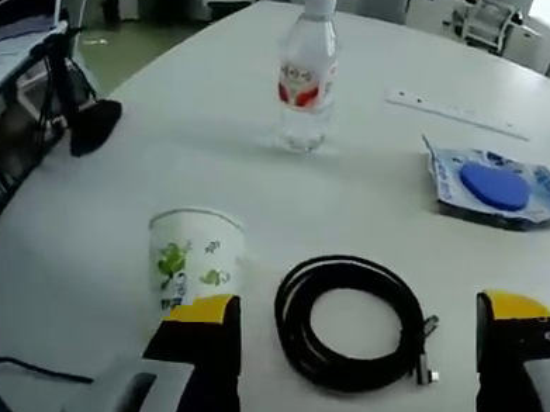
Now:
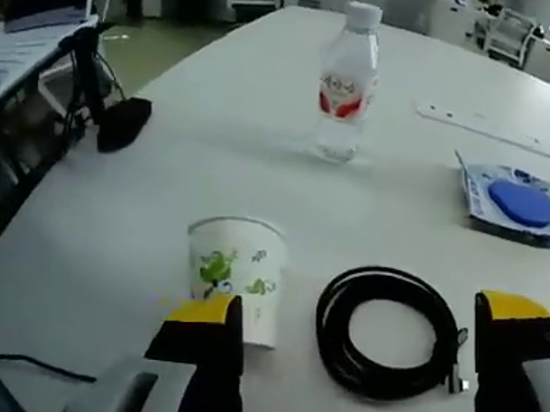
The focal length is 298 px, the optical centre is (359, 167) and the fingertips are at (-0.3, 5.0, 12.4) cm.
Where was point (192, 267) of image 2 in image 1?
[151, 261]
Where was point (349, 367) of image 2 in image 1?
[311, 359]
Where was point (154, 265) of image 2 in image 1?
[123, 262]
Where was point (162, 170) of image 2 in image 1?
[132, 170]
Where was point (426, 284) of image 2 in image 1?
[392, 273]
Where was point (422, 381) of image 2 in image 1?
[388, 372]
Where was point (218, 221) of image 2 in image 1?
[175, 214]
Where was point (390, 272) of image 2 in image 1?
[354, 260]
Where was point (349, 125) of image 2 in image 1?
[310, 114]
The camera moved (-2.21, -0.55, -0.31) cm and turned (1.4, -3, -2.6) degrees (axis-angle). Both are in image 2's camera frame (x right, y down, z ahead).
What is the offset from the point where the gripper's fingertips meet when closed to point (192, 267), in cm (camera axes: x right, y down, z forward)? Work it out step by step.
In image 1: (151, 261)
Lens distortion: too large to triangulate
Depth by eye: about 16.0 cm
Right of the camera: about -10.7 cm
Down from the camera: about 6.4 cm
Offset = (right, down, depth) - fingertips = (-10.7, 6.4, 16.0) - (-0.3, 5.0, 12.4) = (-10.4, 1.4, 3.6) cm
If I closed now, would that point be between the fingertips? no
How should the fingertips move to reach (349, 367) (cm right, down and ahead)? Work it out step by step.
In image 1: (311, 359)
Lens distortion: too large to triangulate
Depth by eye: about 16.7 cm
Right of the camera: about -0.7 cm
Down from the camera: about 13.4 cm
Offset = (right, down, depth) - fingertips = (-0.7, 13.4, 16.7) - (-0.3, 5.0, 12.4) = (-0.4, 8.4, 4.3) cm
If I closed now, would that point be between the fingertips? no
